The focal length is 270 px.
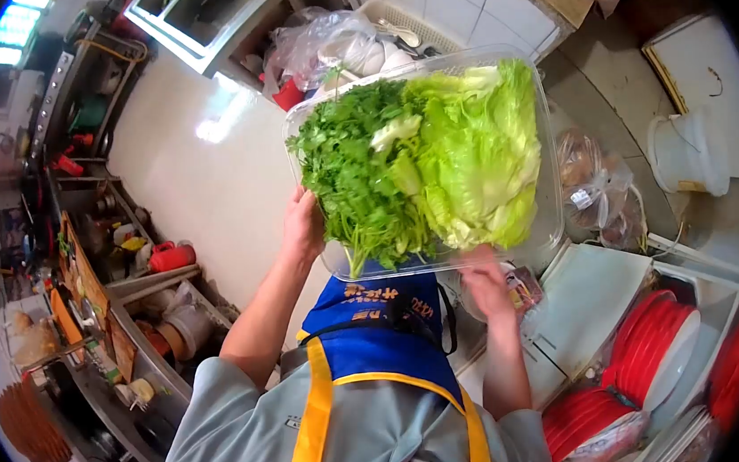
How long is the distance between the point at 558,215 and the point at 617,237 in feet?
2.076

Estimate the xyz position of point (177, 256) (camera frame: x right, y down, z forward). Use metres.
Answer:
(-1.092, 0.147, 1.273)

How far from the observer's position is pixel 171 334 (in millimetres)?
1037

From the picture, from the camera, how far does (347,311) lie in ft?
1.625

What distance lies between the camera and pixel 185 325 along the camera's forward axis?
3.606 feet

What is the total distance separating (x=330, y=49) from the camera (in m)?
0.674

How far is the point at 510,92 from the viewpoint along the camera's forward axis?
0.250m

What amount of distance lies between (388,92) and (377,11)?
609 mm

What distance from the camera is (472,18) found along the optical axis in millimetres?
491

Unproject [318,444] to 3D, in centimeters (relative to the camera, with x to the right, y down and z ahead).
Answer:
(-4.1, 17.7, 17.3)

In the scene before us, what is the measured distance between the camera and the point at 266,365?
1.178ft

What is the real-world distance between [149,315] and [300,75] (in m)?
1.429

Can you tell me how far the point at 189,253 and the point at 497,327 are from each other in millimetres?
1629

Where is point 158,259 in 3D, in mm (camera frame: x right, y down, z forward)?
(-1167, 161, 1180)

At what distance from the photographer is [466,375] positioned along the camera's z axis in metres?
0.943

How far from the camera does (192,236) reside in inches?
62.61
